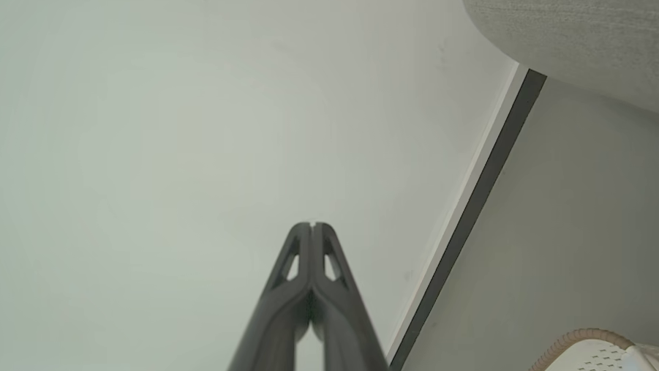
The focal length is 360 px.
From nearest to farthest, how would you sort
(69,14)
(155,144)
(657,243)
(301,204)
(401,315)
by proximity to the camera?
(657,243)
(69,14)
(155,144)
(301,204)
(401,315)

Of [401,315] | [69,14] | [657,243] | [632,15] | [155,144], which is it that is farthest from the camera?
[401,315]

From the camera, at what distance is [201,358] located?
0.927 metres

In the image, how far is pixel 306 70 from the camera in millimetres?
625

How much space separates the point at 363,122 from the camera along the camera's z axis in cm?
68.0

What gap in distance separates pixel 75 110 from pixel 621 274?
88.5 cm

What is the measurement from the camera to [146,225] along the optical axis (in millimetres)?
729

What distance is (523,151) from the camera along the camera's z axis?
0.713 metres

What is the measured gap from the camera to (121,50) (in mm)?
578

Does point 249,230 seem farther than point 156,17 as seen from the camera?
Yes

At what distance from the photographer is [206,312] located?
853 millimetres

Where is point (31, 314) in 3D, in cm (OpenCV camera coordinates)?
(-71.6, 30.8, 80.2)

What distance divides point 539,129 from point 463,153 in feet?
0.453

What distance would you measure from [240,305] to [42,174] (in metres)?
0.494

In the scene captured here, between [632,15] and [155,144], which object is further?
[155,144]

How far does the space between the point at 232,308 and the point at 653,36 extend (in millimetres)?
867

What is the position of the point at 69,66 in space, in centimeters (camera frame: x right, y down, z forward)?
(-42.6, -19.4, 57.8)

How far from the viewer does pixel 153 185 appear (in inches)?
27.19

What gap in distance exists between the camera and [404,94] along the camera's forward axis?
0.665m

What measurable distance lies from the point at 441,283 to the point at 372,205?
11.80 inches

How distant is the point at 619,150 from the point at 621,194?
6.4 cm

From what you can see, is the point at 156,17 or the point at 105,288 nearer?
the point at 156,17

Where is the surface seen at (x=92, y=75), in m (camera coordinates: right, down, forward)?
(-0.392, -0.182, 0.589)
